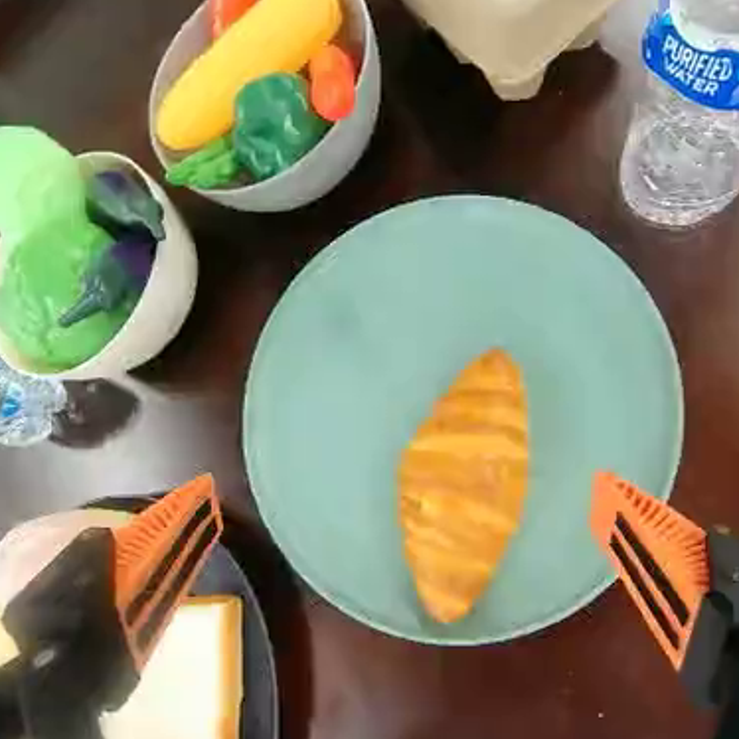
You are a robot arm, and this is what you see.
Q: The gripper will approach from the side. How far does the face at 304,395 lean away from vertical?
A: 79 deg
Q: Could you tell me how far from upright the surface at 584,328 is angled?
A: 78 deg
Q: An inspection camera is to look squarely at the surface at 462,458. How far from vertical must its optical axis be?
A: 9 deg
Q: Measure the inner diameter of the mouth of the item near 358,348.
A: 0.235 m
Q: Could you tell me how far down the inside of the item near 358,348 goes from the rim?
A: 0.013 m
